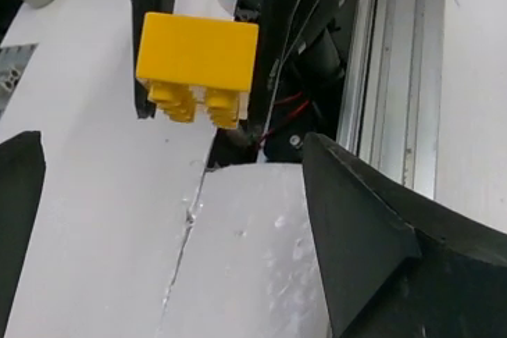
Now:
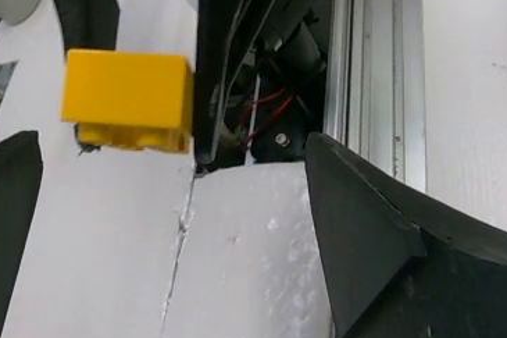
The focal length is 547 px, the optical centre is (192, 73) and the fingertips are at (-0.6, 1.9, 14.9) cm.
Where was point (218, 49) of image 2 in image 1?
[281, 26]
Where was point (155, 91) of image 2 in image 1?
[228, 55]
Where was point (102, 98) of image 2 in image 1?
[176, 58]
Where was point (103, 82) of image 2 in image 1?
[179, 43]
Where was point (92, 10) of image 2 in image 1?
out of view
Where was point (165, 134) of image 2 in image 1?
[234, 97]
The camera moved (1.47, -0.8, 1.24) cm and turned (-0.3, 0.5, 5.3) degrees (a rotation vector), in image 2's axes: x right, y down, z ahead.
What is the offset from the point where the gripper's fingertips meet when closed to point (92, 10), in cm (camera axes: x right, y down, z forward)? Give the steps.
In image 1: out of view, so can't triangulate
Estimated depth ≈ 16.4 cm
Right of the camera = (x − centre x) × depth ÷ focal length = (92 − 192) × 16.4 ÷ 547 = -3.0 cm
Down from the camera = (y − centre y) × depth ÷ focal length = (10 − 73) × 16.4 ÷ 547 = -1.9 cm
Offset = (right, down, depth) − fingertips = (-3.0, -1.9, 16.4) − (-0.6, 1.9, 14.9) = (-2.4, -3.8, 1.5) cm
Between the fingers? no
